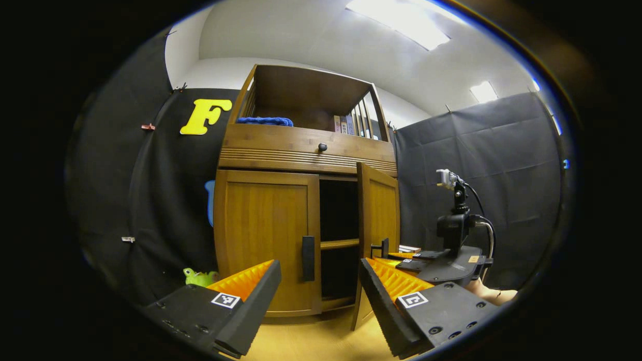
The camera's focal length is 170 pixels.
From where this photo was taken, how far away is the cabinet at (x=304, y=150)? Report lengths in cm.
44.9
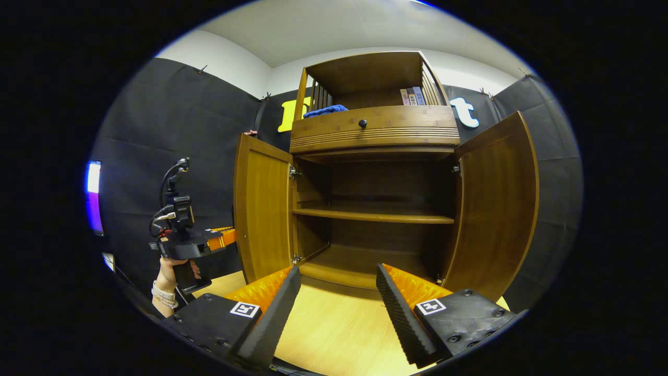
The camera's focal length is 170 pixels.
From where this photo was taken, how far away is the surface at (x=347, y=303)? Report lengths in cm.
49.8
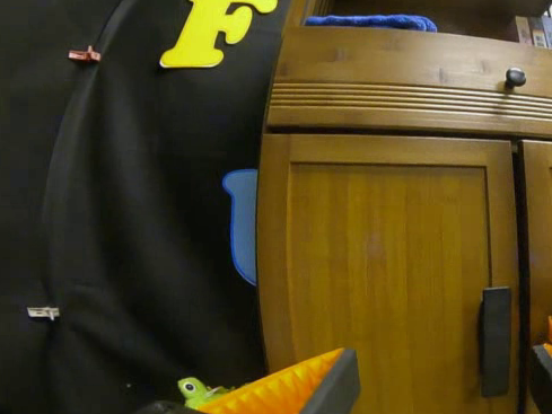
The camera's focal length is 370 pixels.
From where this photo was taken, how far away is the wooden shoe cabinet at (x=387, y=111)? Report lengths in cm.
35.0
